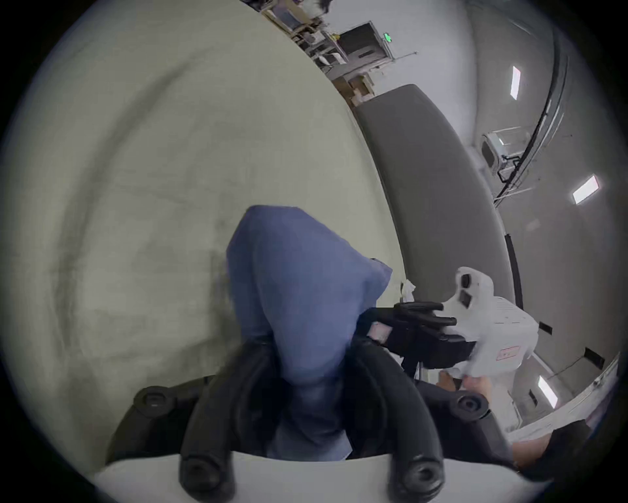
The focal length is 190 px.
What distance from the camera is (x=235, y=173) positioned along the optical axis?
5.63 inches

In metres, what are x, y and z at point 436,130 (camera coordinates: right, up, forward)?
(0.642, 0.639, 0.699)

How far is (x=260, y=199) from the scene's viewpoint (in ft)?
0.531

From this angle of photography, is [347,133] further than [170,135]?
Yes

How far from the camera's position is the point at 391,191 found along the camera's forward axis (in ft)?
2.755

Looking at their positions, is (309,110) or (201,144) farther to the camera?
(309,110)

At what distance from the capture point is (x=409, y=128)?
0.789 meters

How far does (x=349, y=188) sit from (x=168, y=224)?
366 mm

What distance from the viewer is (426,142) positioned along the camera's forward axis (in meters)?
0.735

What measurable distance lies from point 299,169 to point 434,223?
72.6 cm

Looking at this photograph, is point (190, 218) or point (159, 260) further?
point (190, 218)

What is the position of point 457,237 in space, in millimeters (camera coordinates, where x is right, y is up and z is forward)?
(611, 65, 641)

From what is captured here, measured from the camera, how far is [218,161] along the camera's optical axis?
0.130 metres

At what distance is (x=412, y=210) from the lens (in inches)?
30.42

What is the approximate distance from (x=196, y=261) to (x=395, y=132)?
113.3 centimetres

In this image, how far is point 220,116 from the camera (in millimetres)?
135

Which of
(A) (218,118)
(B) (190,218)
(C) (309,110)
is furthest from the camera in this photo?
(C) (309,110)

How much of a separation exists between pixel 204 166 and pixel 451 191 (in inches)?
35.97

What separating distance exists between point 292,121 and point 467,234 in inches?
31.04

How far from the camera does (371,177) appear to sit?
25.85 inches

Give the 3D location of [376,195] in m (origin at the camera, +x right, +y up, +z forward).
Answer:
(0.227, 0.210, 0.638)

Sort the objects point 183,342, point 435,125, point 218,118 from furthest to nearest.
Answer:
1. point 435,125
2. point 218,118
3. point 183,342

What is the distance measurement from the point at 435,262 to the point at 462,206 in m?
0.279
